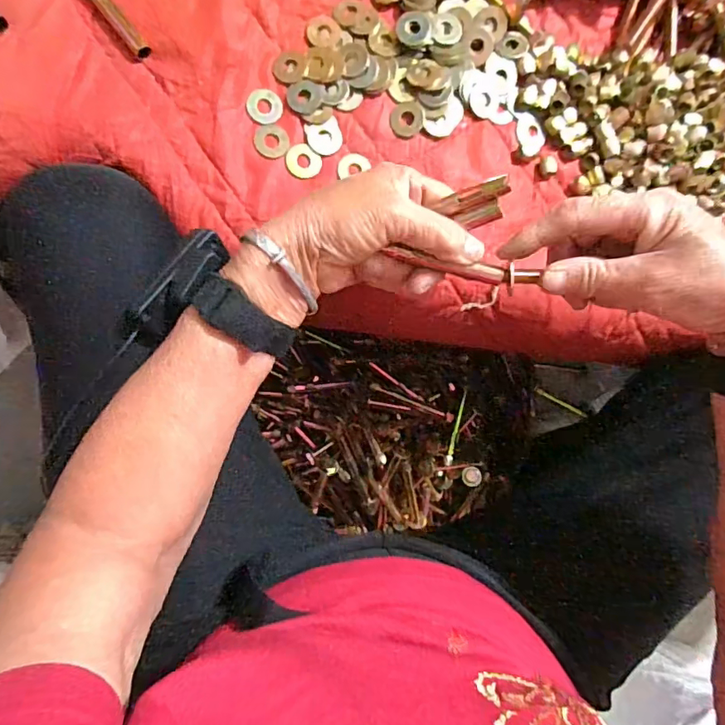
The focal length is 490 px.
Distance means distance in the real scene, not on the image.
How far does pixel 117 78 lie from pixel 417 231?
0.246 metres

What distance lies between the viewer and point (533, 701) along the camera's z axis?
0.815 ft

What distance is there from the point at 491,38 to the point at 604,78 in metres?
0.094

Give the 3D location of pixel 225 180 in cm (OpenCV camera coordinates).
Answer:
(-9.6, -12.7, 34.5)

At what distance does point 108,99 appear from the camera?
33.9 centimetres

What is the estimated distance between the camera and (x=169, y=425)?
27.3 cm

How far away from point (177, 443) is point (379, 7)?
0.341m

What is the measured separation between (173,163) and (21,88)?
4.32 inches

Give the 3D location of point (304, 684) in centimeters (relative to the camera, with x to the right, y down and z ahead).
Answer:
(-2.8, 15.6, 23.8)

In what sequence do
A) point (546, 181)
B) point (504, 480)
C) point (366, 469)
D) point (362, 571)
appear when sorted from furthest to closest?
point (504, 480), point (366, 469), point (546, 181), point (362, 571)

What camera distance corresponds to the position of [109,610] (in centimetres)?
23.1

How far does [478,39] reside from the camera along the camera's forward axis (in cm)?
36.5

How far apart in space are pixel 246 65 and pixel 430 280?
211 millimetres

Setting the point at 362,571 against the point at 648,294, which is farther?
the point at 362,571

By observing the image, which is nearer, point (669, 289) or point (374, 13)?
point (669, 289)

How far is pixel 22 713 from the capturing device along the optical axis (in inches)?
6.89

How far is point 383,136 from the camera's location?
1.197ft

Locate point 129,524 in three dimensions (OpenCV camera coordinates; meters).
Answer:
(-0.125, 0.087, 0.265)

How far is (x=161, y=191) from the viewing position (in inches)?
13.16

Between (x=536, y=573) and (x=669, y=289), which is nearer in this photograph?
(x=669, y=289)

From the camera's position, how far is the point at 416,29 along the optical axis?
0.354 metres

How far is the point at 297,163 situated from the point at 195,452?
0.214 metres

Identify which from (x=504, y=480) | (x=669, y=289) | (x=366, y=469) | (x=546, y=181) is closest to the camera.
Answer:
(x=669, y=289)
